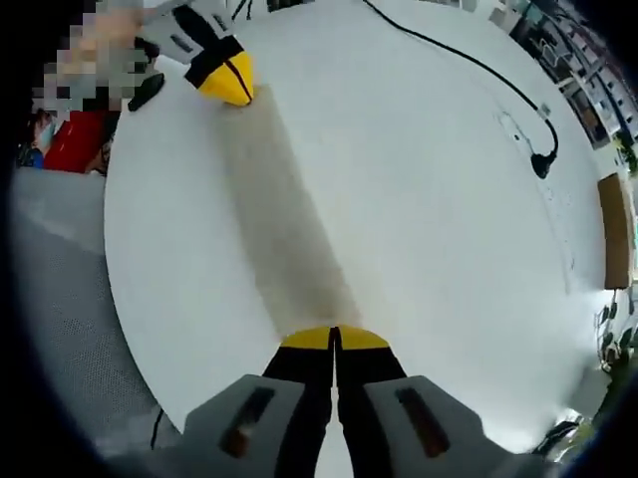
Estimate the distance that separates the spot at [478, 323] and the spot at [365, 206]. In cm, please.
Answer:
About 15.3 cm
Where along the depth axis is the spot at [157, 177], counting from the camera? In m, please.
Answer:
About 0.184 m
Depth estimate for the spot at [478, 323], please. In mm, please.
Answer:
About 148 mm
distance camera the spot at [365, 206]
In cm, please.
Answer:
About 17.0 cm
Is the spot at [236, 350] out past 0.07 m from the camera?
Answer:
Yes
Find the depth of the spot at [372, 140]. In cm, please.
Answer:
About 18.1 cm
